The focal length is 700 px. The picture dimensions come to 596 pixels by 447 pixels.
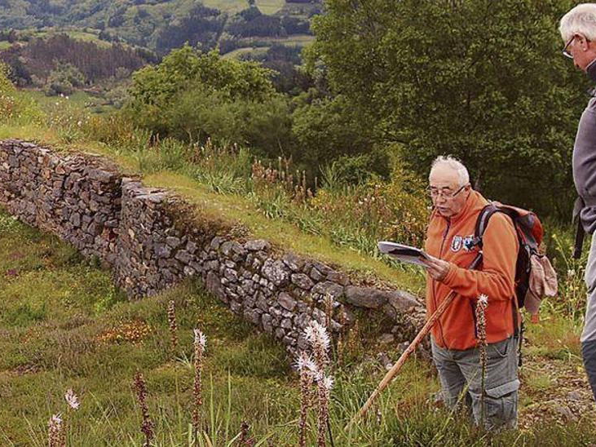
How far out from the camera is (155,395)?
17.2ft

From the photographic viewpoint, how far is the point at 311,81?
4670 centimetres

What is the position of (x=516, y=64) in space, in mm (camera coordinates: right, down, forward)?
(5592, -4090, 18754)

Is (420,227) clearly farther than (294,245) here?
Yes

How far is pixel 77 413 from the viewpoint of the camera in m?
4.68

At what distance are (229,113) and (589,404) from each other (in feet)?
90.0

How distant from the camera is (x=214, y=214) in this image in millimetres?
7606

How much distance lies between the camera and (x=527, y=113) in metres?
18.3

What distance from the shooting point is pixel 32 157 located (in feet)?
37.1

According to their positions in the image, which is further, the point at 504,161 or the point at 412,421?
the point at 504,161

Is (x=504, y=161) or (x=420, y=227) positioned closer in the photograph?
(x=420, y=227)

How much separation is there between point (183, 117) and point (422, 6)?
46.6 ft

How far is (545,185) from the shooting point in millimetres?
20456

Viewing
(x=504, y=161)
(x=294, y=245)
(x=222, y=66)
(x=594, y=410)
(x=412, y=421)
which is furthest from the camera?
(x=222, y=66)

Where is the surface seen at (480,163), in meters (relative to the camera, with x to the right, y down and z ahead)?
(4.78, -1.58, 19.08)

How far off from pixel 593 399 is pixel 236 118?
27634mm

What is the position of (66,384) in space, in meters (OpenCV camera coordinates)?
(-1.86, 1.30, 5.50)

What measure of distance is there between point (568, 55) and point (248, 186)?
553 cm

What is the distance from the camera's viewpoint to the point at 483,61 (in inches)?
739

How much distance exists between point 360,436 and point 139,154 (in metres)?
7.25

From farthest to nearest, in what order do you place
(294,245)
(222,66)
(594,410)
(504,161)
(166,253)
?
(222,66)
(504,161)
(166,253)
(294,245)
(594,410)

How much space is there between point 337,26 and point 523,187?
23.4 feet

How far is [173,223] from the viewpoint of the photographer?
311 inches
